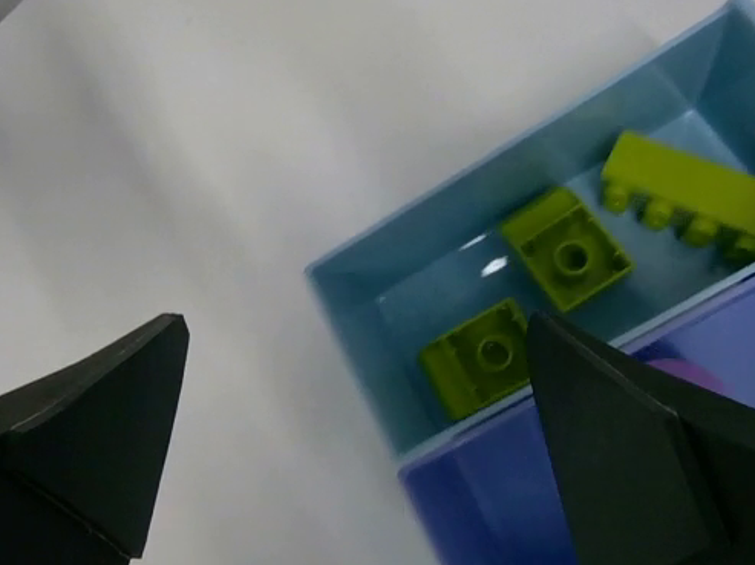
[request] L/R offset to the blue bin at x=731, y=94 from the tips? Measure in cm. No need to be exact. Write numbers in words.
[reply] fourteen centimetres right
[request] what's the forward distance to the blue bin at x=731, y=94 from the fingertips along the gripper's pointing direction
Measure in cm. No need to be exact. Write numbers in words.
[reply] ten centimetres
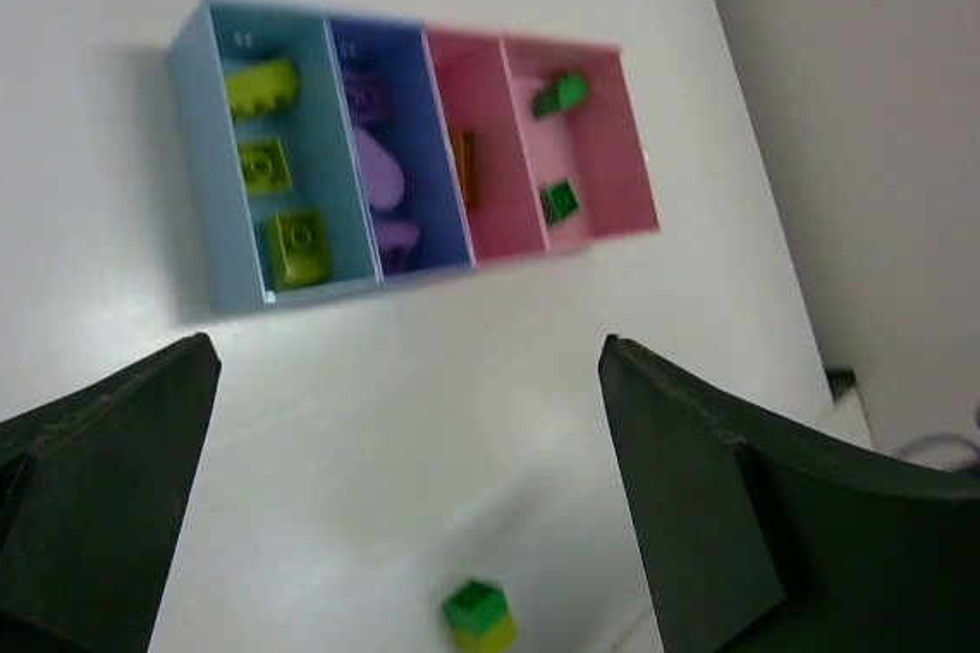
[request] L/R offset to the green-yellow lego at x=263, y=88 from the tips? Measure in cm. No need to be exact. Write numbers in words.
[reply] nine centimetres left
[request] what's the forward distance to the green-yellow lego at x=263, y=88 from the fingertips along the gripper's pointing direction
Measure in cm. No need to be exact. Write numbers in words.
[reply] twenty-six centimetres
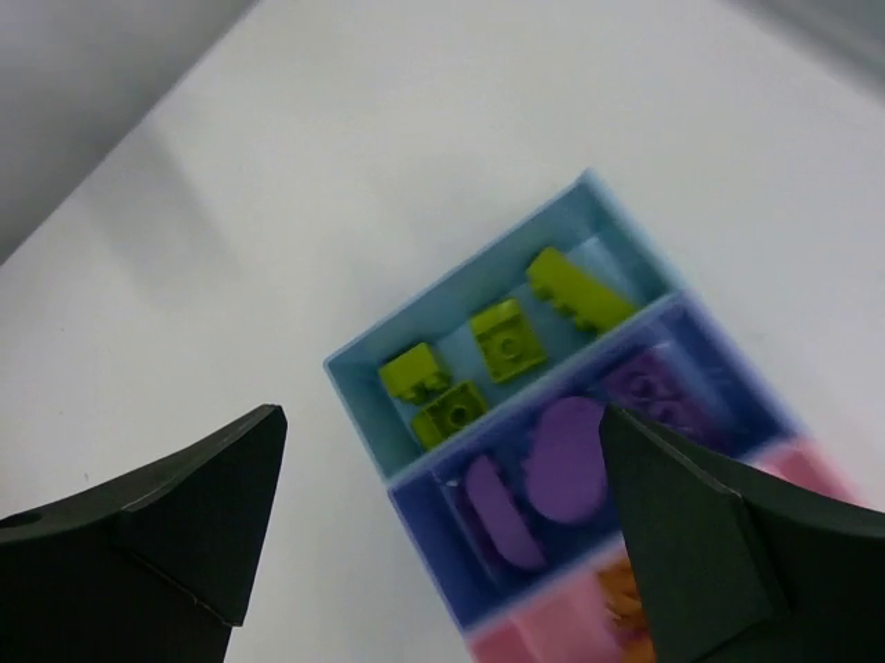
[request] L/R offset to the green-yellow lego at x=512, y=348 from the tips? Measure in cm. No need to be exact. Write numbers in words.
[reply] four centimetres right
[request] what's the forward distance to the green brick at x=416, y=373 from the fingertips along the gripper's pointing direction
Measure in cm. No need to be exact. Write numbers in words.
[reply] ten centimetres
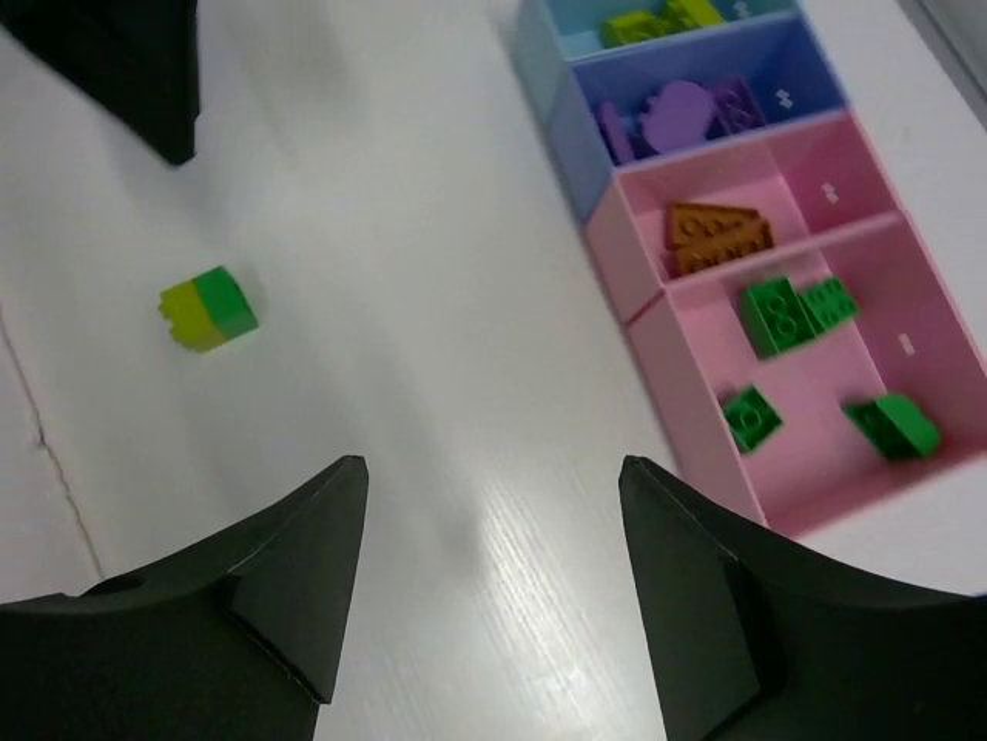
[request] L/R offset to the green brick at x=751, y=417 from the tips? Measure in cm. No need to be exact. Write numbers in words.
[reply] sixteen centimetres right
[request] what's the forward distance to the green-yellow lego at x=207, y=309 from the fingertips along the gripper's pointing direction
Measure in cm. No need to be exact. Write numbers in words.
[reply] seventeen centimetres
